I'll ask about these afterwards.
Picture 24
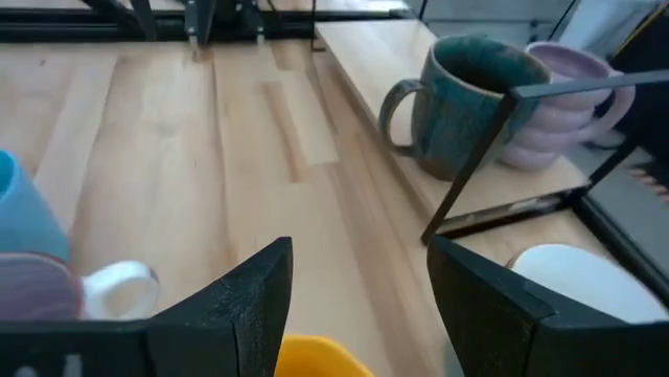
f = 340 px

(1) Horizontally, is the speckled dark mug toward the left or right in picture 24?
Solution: Right.
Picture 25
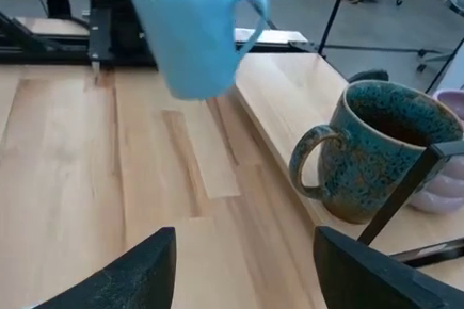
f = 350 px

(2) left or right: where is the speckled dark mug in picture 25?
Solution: Right.
